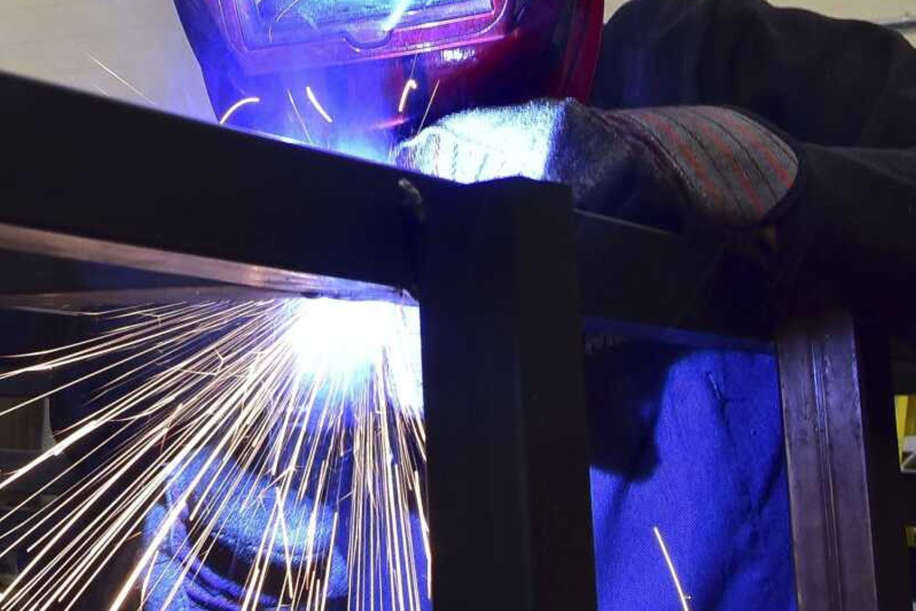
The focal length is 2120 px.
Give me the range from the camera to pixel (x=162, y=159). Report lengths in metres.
Estimated at 0.938 metres.
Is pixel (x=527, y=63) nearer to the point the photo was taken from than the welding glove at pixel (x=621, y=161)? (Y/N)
N.
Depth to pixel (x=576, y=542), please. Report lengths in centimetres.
103.1 centimetres or so.
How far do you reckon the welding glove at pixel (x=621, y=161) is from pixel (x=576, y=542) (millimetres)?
263 millimetres
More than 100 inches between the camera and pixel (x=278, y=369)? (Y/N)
N.
